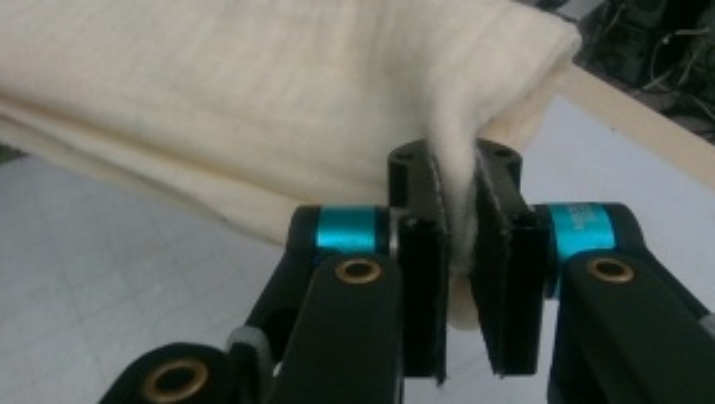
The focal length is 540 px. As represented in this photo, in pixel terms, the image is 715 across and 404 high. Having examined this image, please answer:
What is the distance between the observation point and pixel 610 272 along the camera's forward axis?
67 mm

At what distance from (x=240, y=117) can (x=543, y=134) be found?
0.279 meters

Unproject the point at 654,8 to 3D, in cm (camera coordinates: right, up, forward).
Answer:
(81.2, 52.8, 137.6)

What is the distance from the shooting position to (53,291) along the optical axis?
27.0 centimetres

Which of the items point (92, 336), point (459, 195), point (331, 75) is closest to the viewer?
point (459, 195)

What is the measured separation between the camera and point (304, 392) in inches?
2.00

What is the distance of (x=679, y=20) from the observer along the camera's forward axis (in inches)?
55.79

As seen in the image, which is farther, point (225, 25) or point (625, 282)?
point (225, 25)

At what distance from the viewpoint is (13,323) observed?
25.8 cm

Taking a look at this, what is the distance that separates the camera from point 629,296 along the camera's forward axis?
62mm

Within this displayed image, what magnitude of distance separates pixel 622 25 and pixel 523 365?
1.661 m

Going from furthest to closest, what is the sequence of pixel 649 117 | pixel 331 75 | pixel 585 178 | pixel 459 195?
pixel 649 117 → pixel 585 178 → pixel 331 75 → pixel 459 195

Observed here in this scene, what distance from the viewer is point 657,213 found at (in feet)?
1.006

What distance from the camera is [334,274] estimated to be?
67mm

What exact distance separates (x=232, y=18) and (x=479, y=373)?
18.3 cm

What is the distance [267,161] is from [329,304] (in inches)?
2.74

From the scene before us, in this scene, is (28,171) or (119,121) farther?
(28,171)

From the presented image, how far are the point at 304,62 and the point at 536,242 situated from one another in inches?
2.97

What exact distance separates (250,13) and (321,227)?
0.076 metres

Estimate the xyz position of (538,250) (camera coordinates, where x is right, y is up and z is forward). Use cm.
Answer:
(2.6, -0.7, 7.5)

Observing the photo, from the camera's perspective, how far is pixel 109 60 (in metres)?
0.139

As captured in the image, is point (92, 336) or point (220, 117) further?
point (92, 336)

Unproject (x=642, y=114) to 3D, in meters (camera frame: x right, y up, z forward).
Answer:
(0.218, 0.067, 0.391)
